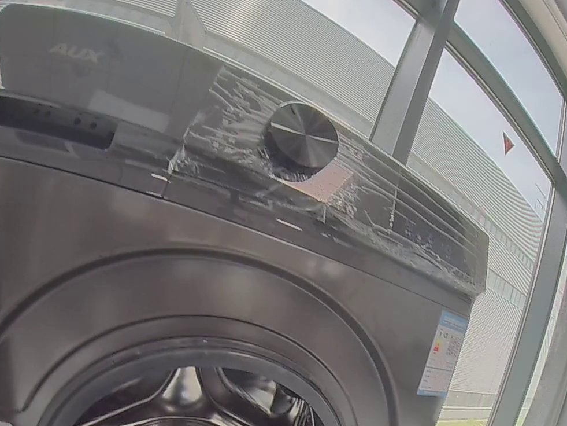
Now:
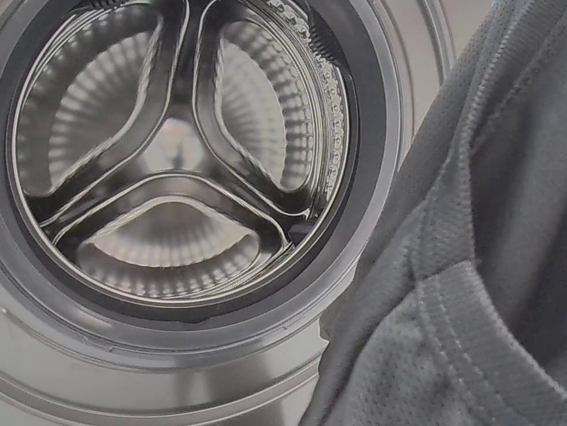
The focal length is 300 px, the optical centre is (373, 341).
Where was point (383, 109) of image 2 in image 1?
out of view
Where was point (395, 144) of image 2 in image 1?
out of view
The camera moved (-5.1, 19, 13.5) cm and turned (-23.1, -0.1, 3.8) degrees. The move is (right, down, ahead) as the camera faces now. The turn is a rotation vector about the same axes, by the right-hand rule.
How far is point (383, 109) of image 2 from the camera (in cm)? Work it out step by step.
Same point in image 1: out of view, so can't triangulate
Depth ≈ 21.6 cm
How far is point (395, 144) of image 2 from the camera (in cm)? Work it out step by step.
Same point in image 1: out of view, so can't triangulate
Depth ≈ 23.8 cm
